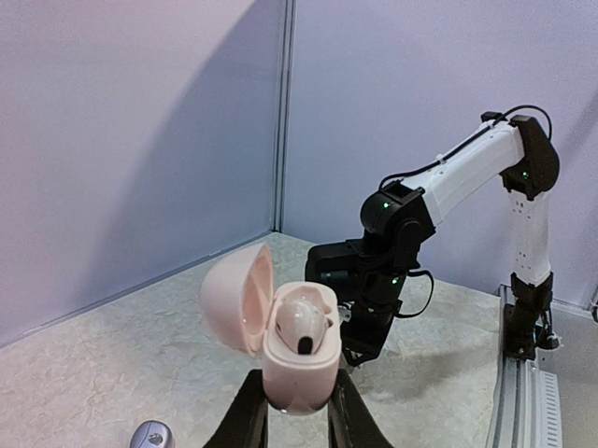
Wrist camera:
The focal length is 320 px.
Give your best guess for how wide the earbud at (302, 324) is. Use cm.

Probably around 1.4 centimetres.

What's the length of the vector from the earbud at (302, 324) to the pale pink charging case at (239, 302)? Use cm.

Roughly 1.7 centimetres in a straight line.

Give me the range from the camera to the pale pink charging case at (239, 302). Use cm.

Somewhere near 7.3 centimetres.

